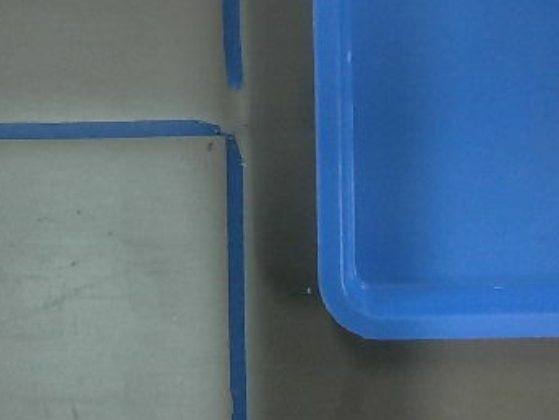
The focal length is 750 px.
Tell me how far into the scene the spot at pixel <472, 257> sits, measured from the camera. Approx. 46.4cm
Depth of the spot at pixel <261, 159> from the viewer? Approx. 44.9cm
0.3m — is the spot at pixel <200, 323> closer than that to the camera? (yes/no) No
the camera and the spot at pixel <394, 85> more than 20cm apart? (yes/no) Yes
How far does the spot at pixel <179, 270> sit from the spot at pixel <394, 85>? Approx. 17.0cm
